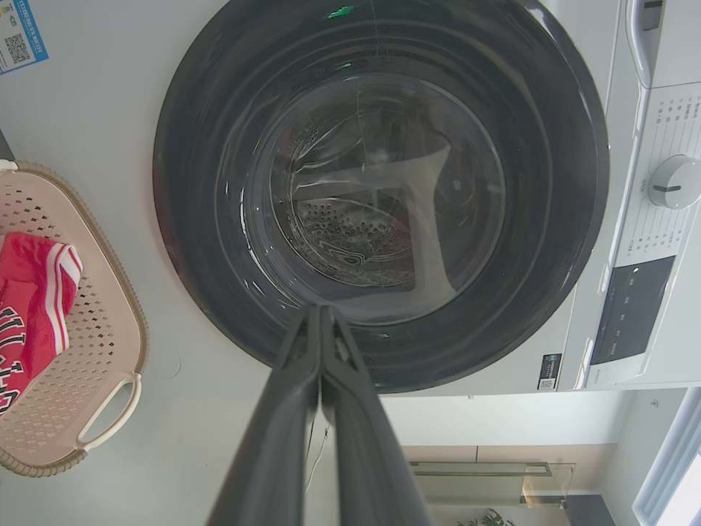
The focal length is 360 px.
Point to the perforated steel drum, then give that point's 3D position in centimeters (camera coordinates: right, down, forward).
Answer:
(355, 233), at (0.7, -3.7, 45.4)

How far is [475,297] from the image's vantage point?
1.368ft

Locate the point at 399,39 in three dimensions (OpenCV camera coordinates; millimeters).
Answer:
(44, -202, 330)

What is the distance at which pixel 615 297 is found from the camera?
44.3 cm

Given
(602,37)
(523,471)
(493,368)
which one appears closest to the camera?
(602,37)

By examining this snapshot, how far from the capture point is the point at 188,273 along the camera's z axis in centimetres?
39.6

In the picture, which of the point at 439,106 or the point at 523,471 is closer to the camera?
the point at 439,106

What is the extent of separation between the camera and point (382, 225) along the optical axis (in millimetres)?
448

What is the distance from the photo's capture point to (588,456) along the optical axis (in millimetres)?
1896

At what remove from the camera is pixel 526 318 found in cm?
40.4

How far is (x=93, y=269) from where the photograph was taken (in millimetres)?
401

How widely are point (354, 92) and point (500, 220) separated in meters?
0.200

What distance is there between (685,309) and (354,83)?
0.491 metres

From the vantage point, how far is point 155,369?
0.510 metres

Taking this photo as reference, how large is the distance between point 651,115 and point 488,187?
162mm

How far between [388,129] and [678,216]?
331mm

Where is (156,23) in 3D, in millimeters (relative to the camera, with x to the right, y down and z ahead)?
(-180, -223, 321)
